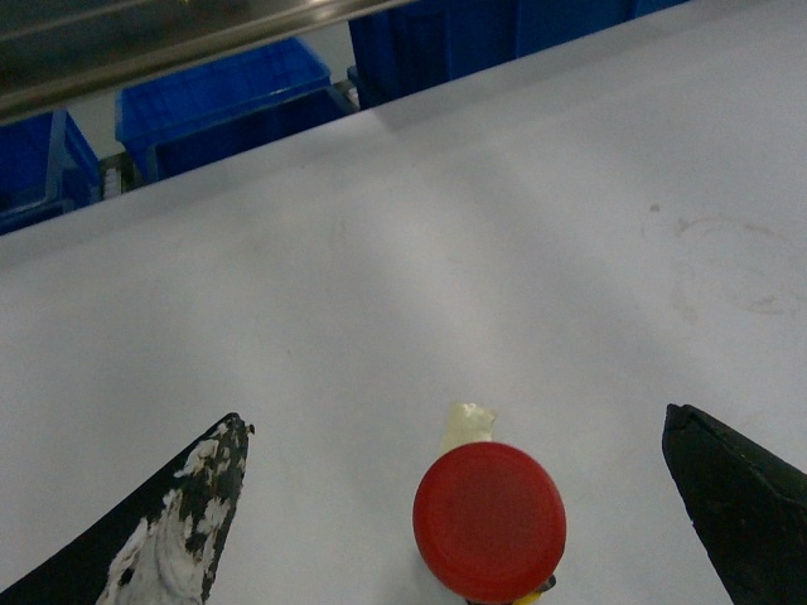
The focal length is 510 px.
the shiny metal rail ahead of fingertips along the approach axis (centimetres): 18.1
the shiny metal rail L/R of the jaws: left
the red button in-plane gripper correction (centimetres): right by 0.9, then down by 3.1
